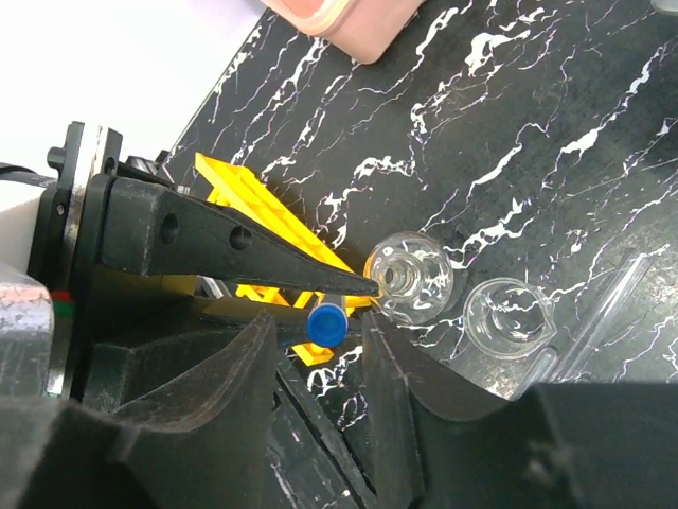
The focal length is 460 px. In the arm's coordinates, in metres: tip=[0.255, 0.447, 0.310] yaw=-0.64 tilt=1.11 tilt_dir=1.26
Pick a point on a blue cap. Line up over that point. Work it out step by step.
Blue cap: at (326, 322)
Where the gripper would land: (496, 316)
Error right in the picture: about -0.009 m
Error up in the picture: about -0.003 m
Picture right, in the arm's axes = (cos(yaw), sin(yaw)) = (cos(-0.64), sin(-0.64)) = (0.802, -0.597)
Picture up, in the arm's axes = (-sin(yaw), cos(yaw)) = (0.597, 0.802)
Move = error right * picture right + error up * picture up = -0.009 * (0.802, -0.597) + (-0.003) * (0.597, 0.802) = (-0.009, 0.003) m
New position = tip + move = (0.255, 0.447) + (-0.009, 0.003) = (0.246, 0.450) m
Distance to move = sqrt((-0.009)^2 + 0.003^2) = 0.009 m
Lined up to begin with (within 0.02 m)? 0.009 < 0.02, so yes
